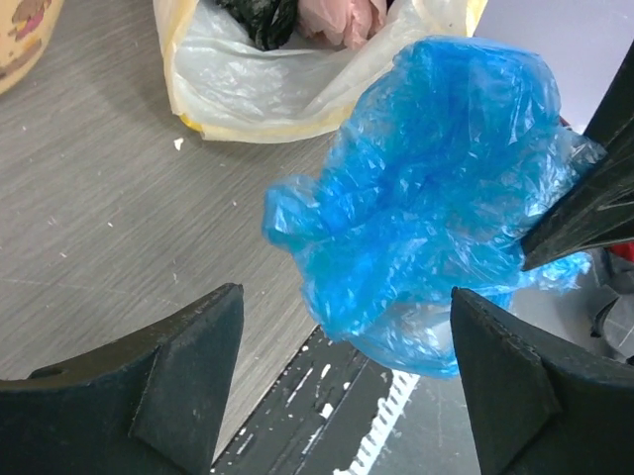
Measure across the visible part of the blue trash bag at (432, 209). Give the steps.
Actual size ~ 12.6 cm
Opposite edges: (306, 303), (559, 116)
Apparent size = sqrt((559 - 306)**2 + (303 - 116)**2) = 315 px
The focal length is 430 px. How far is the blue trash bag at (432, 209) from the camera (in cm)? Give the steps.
Distance from the camera = focal length * actual size / apparent size = 430 * 12.6 / 315 = 17.2 cm
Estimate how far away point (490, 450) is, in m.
0.11
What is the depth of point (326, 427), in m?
0.37
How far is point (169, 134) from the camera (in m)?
0.33
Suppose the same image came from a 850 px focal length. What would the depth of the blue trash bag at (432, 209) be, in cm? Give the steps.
Distance from the camera = focal length * actual size / apparent size = 850 * 12.6 / 315 = 34.0 cm
